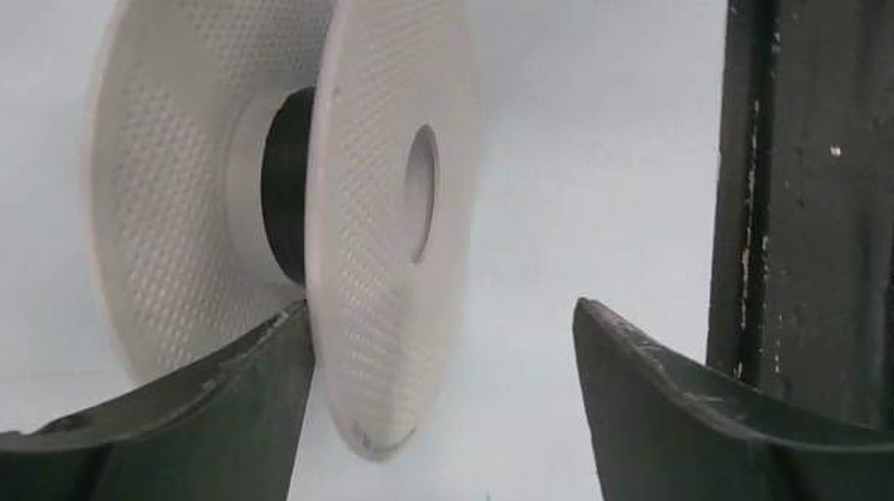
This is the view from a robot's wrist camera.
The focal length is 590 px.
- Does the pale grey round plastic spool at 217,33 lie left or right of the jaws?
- Left, as far as I can tell.
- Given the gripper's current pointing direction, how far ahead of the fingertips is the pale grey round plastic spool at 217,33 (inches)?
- 4 in more.
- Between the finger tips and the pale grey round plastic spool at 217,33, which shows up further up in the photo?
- In the photo, the pale grey round plastic spool at 217,33 appears further up.
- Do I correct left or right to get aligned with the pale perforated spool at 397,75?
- Left for the pale perforated spool at 397,75.
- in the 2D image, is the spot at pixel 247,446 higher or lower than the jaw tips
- In the 2D image, the spot at pixel 247,446 appears lower than the jaw tips.
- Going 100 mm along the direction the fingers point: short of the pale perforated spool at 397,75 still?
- no
